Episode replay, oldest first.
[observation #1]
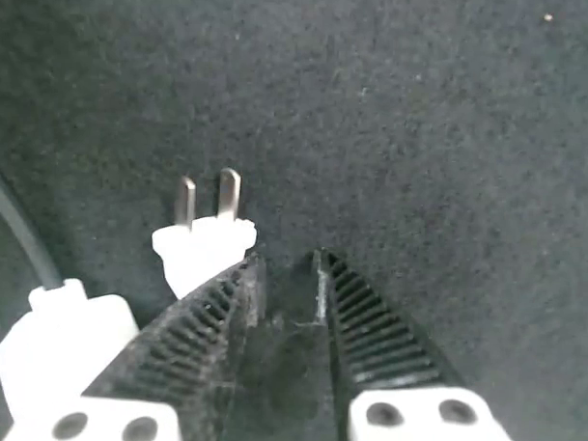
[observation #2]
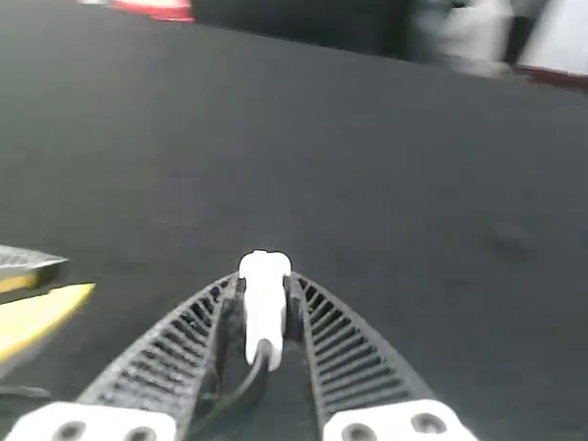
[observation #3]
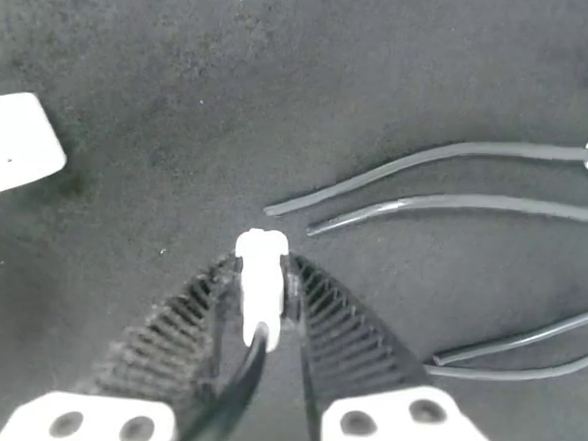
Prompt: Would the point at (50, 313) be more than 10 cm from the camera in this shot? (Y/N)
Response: Y.

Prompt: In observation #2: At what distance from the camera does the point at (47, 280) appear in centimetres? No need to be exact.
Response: Approximately 22 cm.

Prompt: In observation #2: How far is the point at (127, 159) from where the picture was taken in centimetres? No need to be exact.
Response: Approximately 35 cm.

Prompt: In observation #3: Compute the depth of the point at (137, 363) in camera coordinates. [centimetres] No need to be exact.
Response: Approximately 9 cm.

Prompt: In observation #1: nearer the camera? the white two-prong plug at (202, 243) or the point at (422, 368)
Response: The point at (422, 368).

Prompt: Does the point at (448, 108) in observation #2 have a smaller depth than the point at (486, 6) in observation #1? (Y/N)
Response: N.

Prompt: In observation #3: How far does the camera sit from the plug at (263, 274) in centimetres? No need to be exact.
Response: Approximately 12 cm.

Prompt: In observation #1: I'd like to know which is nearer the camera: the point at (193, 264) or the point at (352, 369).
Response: The point at (352, 369).

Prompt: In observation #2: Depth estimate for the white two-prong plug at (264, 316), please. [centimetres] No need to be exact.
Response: Approximately 12 cm.

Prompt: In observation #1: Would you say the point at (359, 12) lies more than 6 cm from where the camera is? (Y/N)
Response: Y.

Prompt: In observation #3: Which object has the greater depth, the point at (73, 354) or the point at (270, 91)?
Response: The point at (73, 354).

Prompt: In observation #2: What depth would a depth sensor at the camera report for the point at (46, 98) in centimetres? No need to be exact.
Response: Approximately 41 cm.

